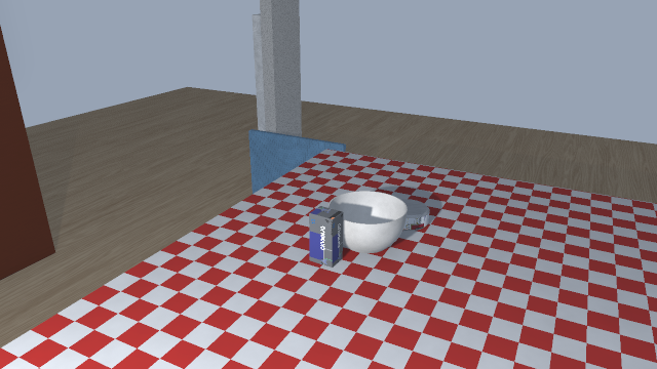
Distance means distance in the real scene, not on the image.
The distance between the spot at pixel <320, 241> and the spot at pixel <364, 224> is 8.1 cm.
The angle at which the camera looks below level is 23 degrees.
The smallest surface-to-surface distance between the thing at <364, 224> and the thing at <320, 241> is 0.5 cm.
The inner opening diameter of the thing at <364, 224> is 14.2 cm.
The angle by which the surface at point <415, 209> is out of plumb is 89 degrees.
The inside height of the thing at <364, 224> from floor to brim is 7.3 cm.
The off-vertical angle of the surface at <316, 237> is 0 degrees.
